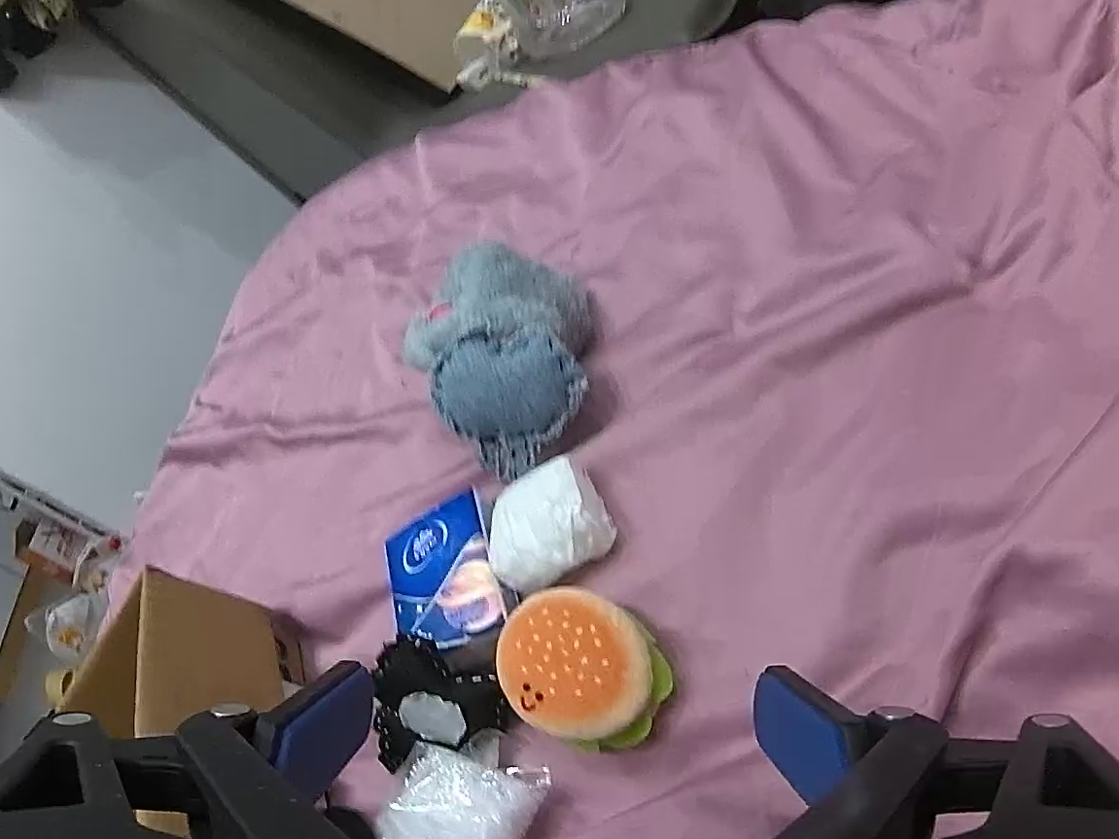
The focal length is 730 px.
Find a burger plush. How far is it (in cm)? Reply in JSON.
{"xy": [576, 670], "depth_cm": 23.1}
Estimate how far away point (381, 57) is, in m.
0.688
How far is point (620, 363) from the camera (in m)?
0.324
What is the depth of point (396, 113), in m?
0.746
